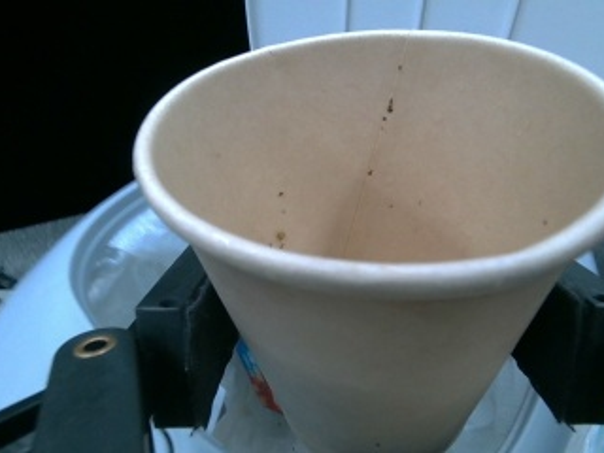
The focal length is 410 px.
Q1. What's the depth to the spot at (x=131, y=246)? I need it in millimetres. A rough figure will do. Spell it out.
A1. one hundred eighty-two millimetres

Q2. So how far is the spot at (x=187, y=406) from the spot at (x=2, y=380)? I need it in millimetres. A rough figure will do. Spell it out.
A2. eighty-six millimetres

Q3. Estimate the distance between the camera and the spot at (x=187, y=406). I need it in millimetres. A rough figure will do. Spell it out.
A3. seventy-three millimetres

